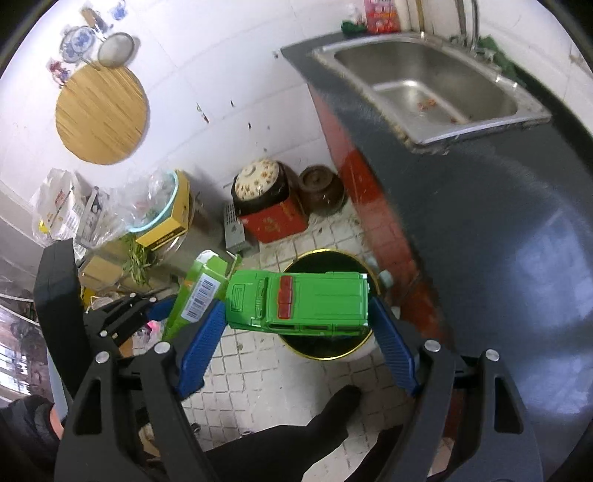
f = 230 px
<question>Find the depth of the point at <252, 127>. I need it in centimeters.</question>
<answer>roughly 86.3 centimeters</answer>
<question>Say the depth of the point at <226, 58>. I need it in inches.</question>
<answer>roughly 22.4 inches</answer>
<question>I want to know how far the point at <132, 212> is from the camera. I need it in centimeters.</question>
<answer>roughly 73.2 centimeters</answer>
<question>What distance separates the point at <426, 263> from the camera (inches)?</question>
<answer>roughly 7.3 inches</answer>
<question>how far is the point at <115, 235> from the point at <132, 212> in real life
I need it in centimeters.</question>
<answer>roughly 12.7 centimeters</answer>
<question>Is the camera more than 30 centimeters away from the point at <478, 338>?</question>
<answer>no</answer>
